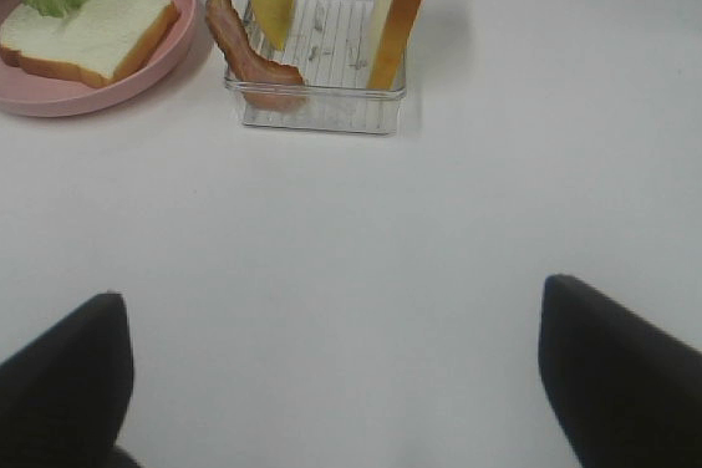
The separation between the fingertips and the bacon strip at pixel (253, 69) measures 14in.
